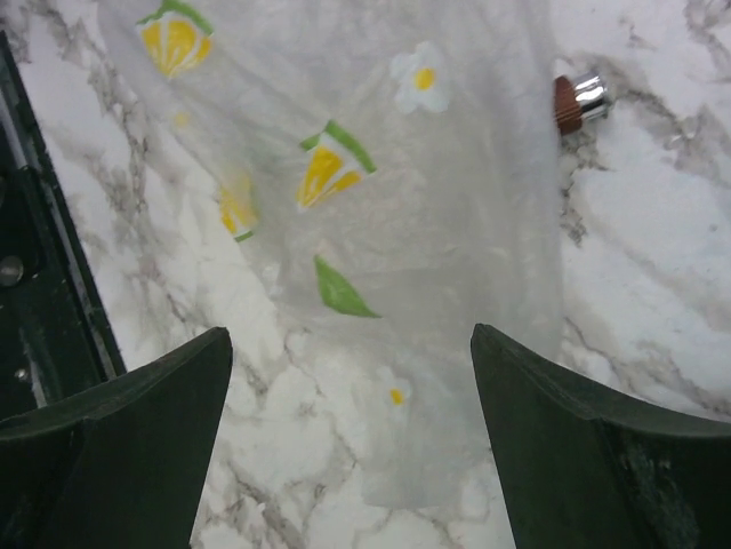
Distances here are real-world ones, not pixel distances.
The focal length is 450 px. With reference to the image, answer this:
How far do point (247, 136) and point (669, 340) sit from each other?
302mm

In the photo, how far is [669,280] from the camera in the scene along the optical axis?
0.966 feet

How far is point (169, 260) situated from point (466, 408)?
0.280 meters

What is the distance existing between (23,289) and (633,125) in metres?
0.551

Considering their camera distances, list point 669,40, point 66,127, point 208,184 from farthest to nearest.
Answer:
point 66,127, point 208,184, point 669,40

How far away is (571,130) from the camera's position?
0.988 ft

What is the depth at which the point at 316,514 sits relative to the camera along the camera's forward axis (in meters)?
0.339

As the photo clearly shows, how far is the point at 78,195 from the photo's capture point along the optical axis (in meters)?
0.431

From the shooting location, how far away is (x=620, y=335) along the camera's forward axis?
0.979 feet

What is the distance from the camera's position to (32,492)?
6.2 cm

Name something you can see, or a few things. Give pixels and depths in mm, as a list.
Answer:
- bag (400, 217): 256 mm

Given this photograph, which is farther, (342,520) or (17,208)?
(17,208)

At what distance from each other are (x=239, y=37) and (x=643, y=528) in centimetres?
29.3

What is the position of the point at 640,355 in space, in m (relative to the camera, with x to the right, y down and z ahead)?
(0.180, 0.052, 0.294)

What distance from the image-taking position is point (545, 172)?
311 mm

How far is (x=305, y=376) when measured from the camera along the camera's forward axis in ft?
1.156

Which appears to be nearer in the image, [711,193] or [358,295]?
[358,295]

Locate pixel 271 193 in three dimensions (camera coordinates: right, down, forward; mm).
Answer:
(-62, -53, 287)
